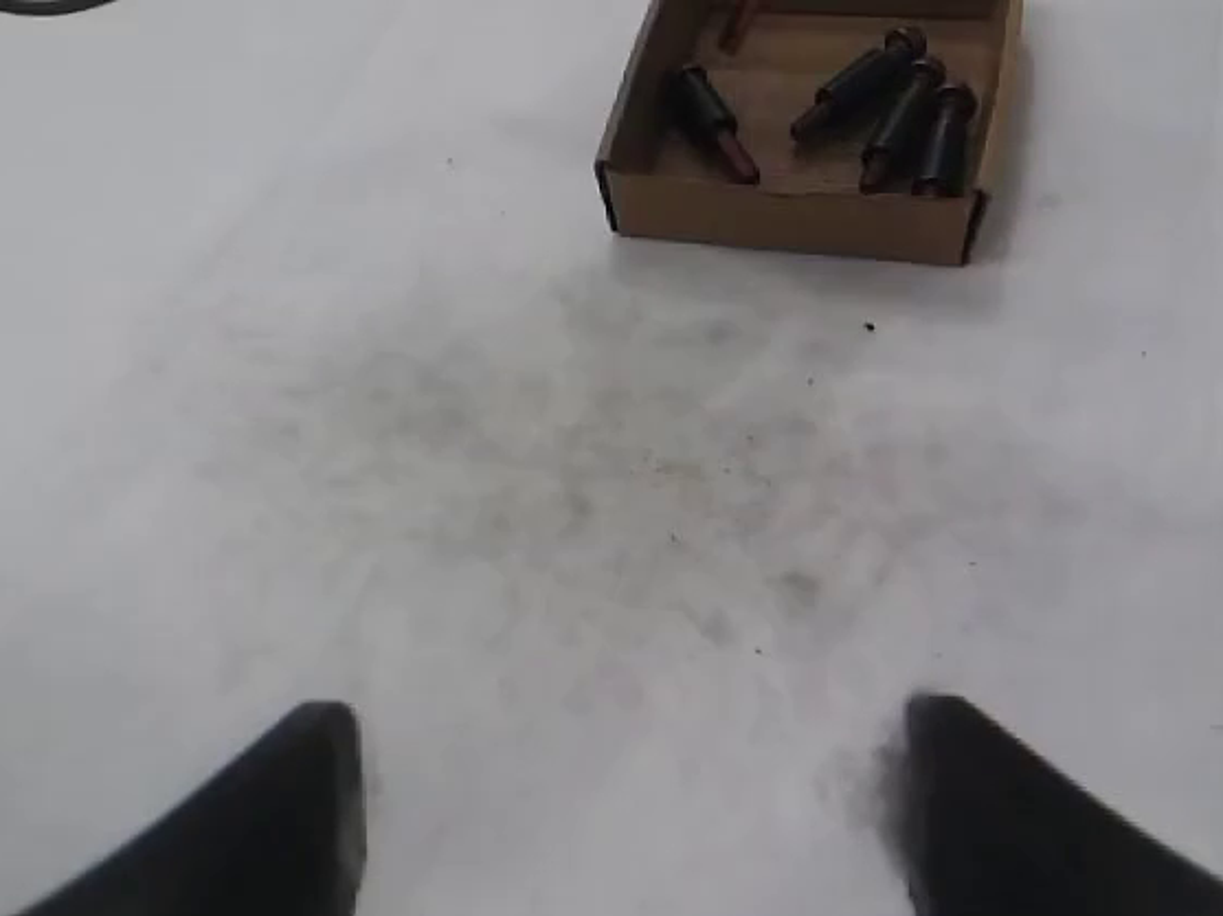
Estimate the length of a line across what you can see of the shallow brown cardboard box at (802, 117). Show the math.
Real size ~ 15.6 cm
Edges: (615, 101), (1004, 135)
Size in the image = sqrt((1004 - 615)**2 + (135 - 101)**2) = 390 px
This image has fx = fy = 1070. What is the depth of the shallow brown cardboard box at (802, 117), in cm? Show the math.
Distance = focal length * real size / size in the image = 1070 * 15.6 / 390 = 42.8 cm
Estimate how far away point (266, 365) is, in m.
0.458
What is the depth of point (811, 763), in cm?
34.1
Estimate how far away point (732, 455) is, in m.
0.403
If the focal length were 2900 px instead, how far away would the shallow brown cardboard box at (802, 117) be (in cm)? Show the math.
Distance = focal length * real size / size in the image = 2900 * 15.6 / 390 = 116.0 cm
